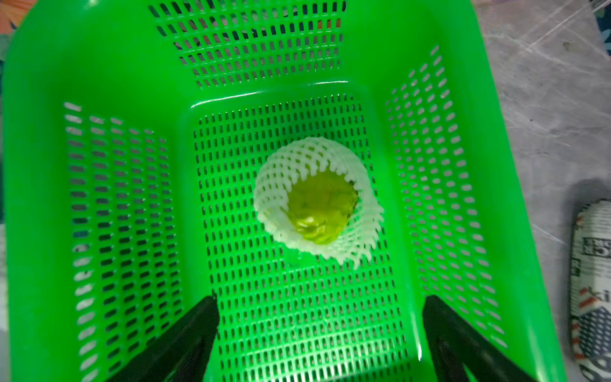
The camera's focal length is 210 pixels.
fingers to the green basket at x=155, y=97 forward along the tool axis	4.8 inches
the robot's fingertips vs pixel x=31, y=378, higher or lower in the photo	higher
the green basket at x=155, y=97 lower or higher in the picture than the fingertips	higher
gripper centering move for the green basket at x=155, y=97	5.2 inches left; 2.8 inches up
